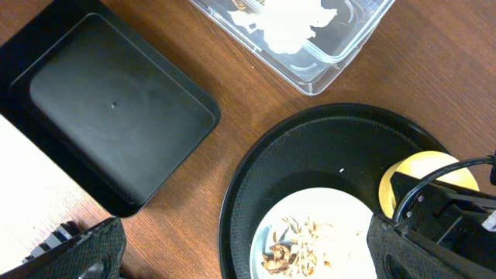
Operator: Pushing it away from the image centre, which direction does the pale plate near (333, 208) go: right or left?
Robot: right
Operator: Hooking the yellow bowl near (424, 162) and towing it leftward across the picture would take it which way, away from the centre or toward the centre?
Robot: toward the centre
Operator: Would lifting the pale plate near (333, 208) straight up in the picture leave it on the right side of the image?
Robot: yes
